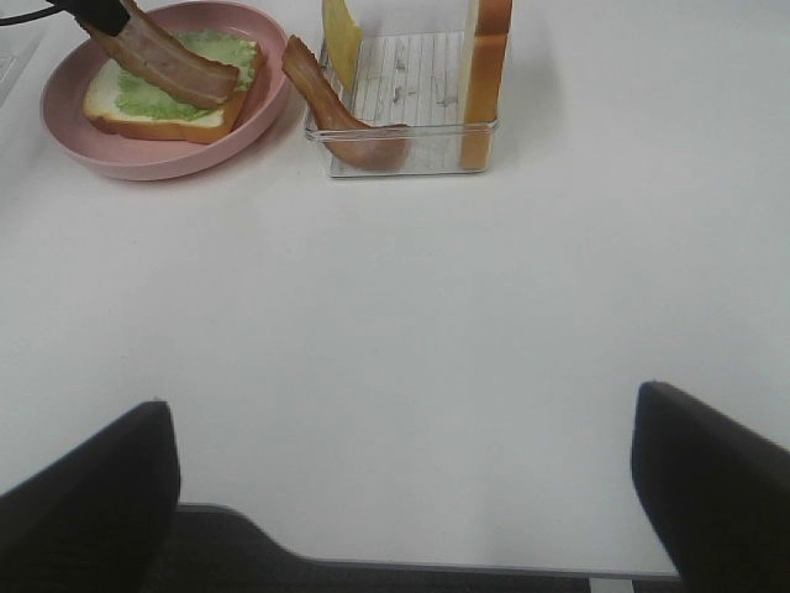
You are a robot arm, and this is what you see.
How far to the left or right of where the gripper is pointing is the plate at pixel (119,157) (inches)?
8.2 in to the left
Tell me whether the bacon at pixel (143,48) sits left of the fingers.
yes
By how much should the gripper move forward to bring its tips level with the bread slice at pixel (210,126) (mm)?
about 378 mm
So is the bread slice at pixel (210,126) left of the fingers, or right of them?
left
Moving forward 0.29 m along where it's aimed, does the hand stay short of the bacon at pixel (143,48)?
yes
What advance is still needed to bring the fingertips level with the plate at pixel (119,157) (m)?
about 0.390 m
